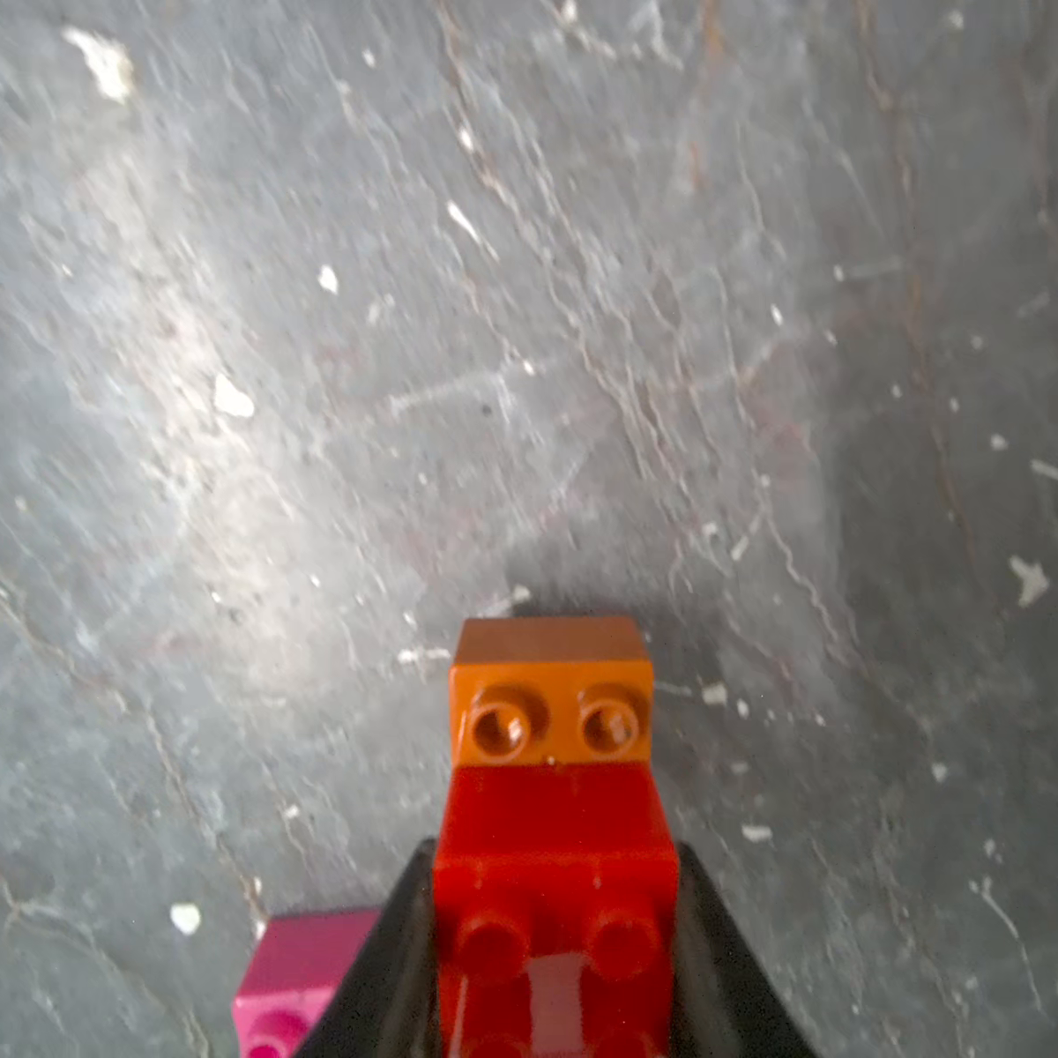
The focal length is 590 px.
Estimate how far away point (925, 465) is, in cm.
12.1
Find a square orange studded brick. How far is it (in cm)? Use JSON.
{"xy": [552, 681], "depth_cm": 9.1}
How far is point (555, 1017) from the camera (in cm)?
7.7
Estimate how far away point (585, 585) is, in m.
0.12
